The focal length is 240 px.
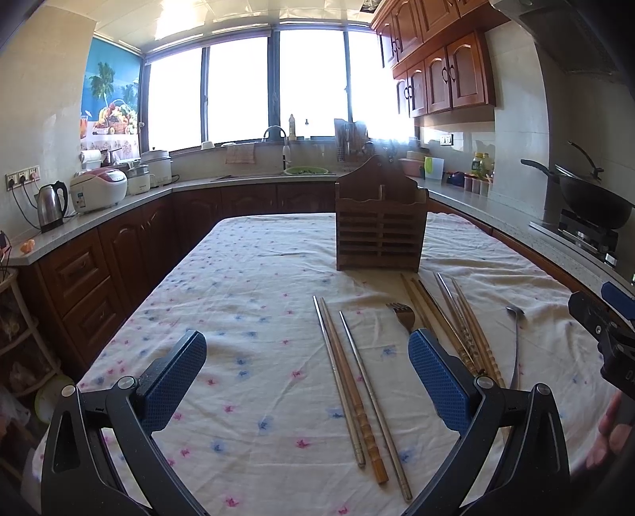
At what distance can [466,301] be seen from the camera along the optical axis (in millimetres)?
286

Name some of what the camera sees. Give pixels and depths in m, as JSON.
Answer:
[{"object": "flowery cloth", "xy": [246, 286], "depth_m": 0.346}]

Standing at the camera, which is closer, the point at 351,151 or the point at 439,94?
the point at 439,94

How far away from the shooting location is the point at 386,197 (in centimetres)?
39.1

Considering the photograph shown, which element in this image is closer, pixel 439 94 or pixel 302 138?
pixel 439 94

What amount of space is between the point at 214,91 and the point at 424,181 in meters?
1.934

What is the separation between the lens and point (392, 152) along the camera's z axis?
1662 millimetres

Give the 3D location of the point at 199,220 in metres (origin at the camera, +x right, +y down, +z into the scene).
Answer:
(-0.688, -0.259, 1.475)

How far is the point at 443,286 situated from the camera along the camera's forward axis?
0.324 meters

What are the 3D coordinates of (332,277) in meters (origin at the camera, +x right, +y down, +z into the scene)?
(0.041, 0.025, 0.369)

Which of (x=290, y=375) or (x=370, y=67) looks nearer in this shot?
(x=290, y=375)

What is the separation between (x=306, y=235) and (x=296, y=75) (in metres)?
1.957

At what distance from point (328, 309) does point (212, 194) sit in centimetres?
135.6

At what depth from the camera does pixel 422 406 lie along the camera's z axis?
15.9 cm

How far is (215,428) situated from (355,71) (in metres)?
2.453

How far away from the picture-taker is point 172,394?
70mm

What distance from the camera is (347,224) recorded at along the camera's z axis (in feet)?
1.200

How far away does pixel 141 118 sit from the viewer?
1688 mm
